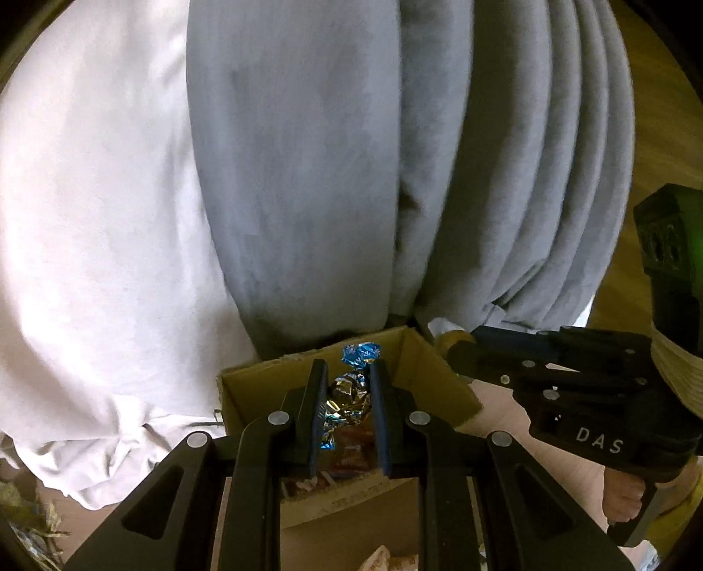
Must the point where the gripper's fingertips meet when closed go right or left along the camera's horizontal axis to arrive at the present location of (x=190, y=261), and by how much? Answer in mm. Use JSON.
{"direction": "left", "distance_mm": 118}

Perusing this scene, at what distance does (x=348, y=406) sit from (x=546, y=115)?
31.0cm

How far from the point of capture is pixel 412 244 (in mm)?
248

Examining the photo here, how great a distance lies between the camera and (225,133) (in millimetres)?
167

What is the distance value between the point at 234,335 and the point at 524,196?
12.61 inches

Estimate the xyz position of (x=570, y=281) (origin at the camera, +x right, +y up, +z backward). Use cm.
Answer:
(44.4, 3.4, -40.6)

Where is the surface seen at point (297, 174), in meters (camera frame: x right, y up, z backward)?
(-0.038, 0.093, -0.186)

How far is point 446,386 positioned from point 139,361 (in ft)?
1.001

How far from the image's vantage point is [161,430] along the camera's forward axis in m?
0.301

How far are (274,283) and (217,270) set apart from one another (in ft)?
0.203

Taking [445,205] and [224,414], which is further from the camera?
[445,205]

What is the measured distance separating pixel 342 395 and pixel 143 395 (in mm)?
207

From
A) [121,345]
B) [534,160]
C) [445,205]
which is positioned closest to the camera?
[121,345]

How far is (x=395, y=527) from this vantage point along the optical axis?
236 millimetres

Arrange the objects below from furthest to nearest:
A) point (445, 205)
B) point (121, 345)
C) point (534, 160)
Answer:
point (445, 205)
point (534, 160)
point (121, 345)

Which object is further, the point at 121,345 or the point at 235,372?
the point at 235,372

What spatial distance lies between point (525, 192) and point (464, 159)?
2.88 inches

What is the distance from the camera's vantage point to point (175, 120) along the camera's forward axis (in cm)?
13.3

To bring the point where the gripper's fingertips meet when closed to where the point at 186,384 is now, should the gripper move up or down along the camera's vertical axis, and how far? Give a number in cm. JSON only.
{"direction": "down", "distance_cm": 4.6}

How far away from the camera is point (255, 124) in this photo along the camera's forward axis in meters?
0.164

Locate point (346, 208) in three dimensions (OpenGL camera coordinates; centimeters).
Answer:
(-0.1, 6.9, -19.9)

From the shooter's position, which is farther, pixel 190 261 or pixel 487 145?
pixel 487 145

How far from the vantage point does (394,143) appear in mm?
169

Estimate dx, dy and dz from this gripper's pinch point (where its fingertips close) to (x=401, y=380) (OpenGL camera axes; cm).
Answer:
(7.6, -8.3, -23.7)

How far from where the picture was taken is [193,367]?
0.211 meters

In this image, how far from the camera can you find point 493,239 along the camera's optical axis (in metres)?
0.239

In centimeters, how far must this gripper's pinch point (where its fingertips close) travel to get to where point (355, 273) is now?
12.7
